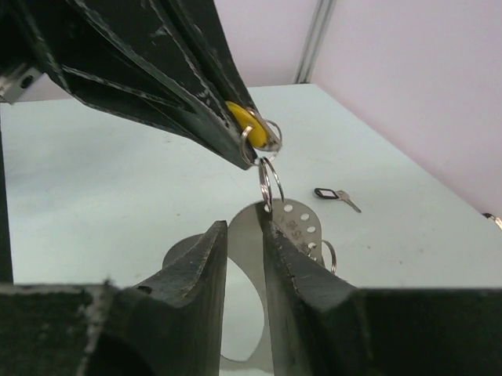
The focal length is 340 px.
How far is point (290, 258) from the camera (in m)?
0.10
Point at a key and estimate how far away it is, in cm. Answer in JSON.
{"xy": [325, 193], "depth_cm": 55.0}
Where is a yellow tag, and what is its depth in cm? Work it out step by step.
Pixel: (258, 136)
Edges: (237, 104), (263, 145)
Span in pixels = √((263 − 237)² + (145 − 104)²) = 49 px
Physical span ≈ 1.8 cm
Distance = focal length × physical span ÷ span in pixels = 340 × 1.8 ÷ 49 = 12.5 cm
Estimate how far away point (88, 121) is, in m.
0.58
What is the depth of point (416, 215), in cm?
56.2
